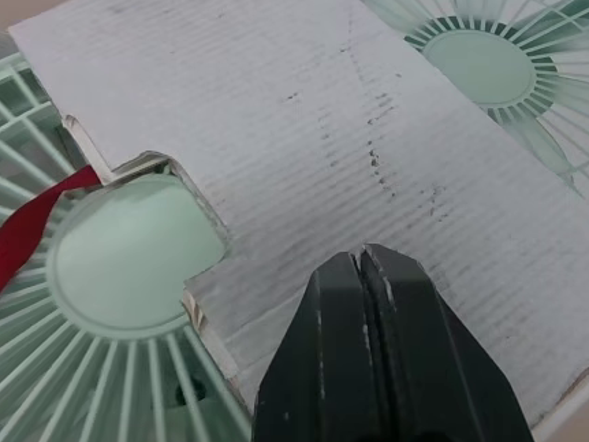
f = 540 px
Out of pixel 176,357 and pixel 144,2, which one is the farther away? pixel 144,2
Tell me if pixel 291,210 is nearer to the camera than 20 cm. yep
Range to pixel 133,283 in cm? approx. 11.0 cm
Would you say pixel 525,236 sits under 20 cm away from the camera? yep
Distance of pixel 84,234 from the lens in cm? approx. 11.6 cm
What's the depth to pixel 141,215 in cm? approx. 11.6 cm
